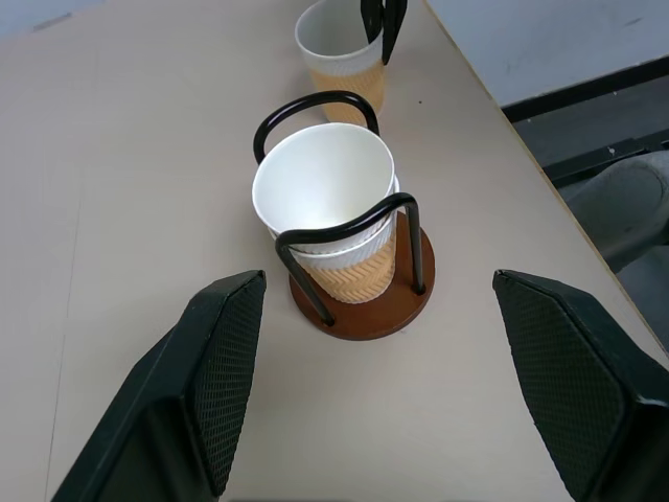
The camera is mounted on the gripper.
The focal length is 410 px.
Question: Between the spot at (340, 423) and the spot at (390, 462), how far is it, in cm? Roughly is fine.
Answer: about 4cm

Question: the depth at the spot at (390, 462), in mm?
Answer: about 236mm

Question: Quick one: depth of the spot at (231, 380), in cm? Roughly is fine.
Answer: about 8cm

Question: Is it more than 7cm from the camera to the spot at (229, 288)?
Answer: yes

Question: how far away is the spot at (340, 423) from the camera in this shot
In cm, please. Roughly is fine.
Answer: about 25cm

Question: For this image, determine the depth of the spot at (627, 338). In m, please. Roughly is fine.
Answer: about 0.07m

